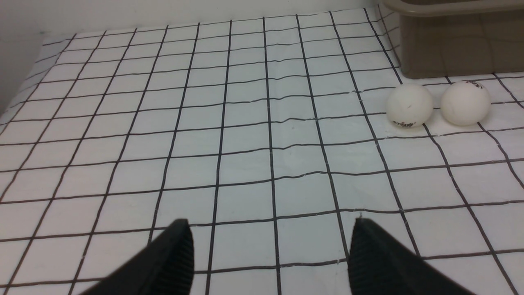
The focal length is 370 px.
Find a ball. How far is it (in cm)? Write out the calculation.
Position in the image: (410, 99)
Endpoints: (409, 83), (409, 127)
Size in the image = 127 - 83 = 44 px
Actual size ≈ 3.9 cm
Distance from the camera = focal length × actual size / size in the image = 370 × 3.9 / 44 = 32.8 cm
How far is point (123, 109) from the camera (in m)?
0.407
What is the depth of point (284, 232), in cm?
27.2
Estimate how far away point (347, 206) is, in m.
0.284
